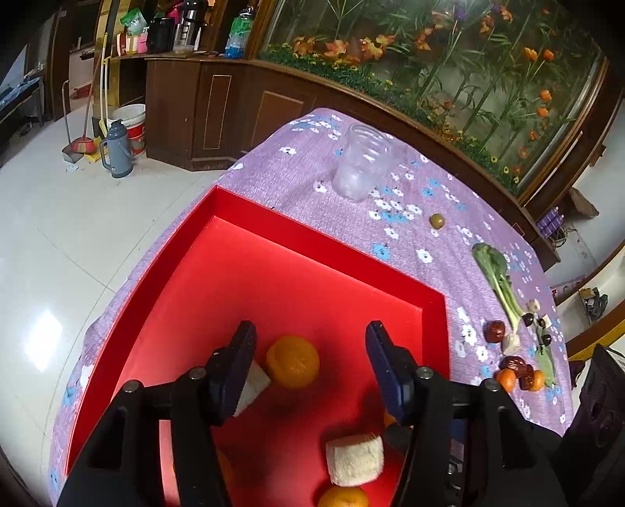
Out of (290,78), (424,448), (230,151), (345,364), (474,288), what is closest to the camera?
(424,448)

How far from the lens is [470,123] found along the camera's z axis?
0.94 metres

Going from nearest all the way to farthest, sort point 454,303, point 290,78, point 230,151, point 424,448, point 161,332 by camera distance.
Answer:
1. point 424,448
2. point 161,332
3. point 454,303
4. point 290,78
5. point 230,151

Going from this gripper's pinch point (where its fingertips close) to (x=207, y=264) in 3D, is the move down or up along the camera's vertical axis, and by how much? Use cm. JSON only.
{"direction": "up", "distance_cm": 3.3}

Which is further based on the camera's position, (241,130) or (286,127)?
(241,130)

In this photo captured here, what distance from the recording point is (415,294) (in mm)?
218

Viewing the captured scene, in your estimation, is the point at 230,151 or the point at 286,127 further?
the point at 230,151

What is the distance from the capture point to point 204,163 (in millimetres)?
1311

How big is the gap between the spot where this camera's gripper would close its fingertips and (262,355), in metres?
0.05

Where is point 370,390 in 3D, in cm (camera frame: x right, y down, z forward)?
(4.6, 10.0, 16.4)

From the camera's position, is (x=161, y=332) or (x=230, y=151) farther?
(x=230, y=151)

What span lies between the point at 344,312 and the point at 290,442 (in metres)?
0.11

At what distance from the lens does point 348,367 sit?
16.9cm

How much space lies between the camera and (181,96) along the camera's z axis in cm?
92.1

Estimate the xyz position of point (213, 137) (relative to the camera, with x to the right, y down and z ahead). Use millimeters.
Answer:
(-586, -747, 1199)

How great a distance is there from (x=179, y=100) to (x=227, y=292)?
1369mm

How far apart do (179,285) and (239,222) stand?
0.07 meters

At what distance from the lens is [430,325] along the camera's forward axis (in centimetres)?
21.1

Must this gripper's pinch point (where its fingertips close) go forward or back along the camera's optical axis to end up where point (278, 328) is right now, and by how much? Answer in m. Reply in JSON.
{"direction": "forward", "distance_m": 0.036}

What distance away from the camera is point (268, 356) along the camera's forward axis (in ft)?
0.44

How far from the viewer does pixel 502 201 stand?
1.10 m

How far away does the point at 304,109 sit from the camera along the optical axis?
1058mm

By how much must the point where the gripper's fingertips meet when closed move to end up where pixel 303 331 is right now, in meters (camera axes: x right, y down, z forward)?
(-0.006, 0.016, 0.042)

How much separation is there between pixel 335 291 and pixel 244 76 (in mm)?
1309

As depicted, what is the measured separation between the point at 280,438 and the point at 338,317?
106mm

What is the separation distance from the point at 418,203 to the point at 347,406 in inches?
13.56

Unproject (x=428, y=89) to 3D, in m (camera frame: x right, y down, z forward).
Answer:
(0.598, -0.888, 0.884)
